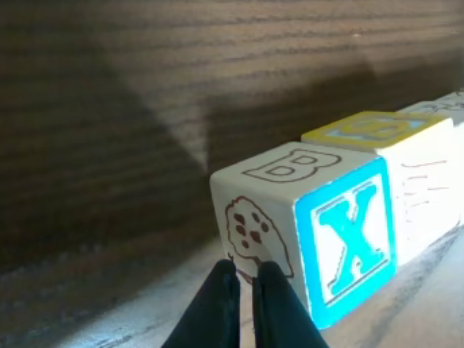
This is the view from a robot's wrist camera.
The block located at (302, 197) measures 1.6 in across.
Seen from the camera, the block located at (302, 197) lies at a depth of 3.3 in.
